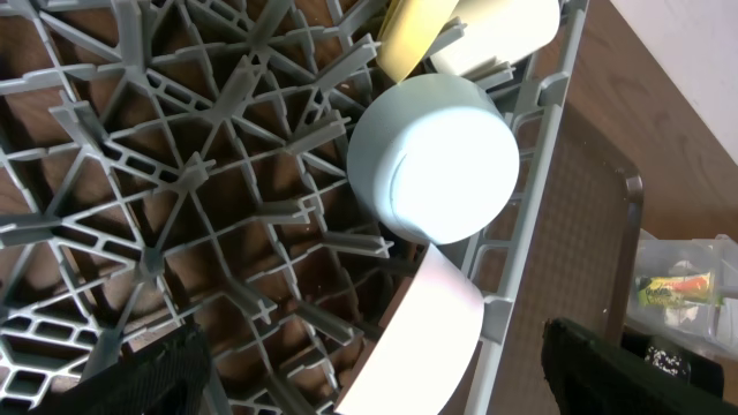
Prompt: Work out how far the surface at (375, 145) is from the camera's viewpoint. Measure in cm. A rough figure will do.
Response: Depth: 23cm.

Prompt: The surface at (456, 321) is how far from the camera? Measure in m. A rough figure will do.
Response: 0.20m.

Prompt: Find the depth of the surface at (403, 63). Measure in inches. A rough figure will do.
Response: It's about 8in away.

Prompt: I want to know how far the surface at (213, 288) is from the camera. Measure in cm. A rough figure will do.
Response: 26cm.

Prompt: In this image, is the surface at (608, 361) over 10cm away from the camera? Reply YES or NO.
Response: NO.

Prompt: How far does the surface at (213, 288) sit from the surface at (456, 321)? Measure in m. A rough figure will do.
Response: Straight line: 0.16m.

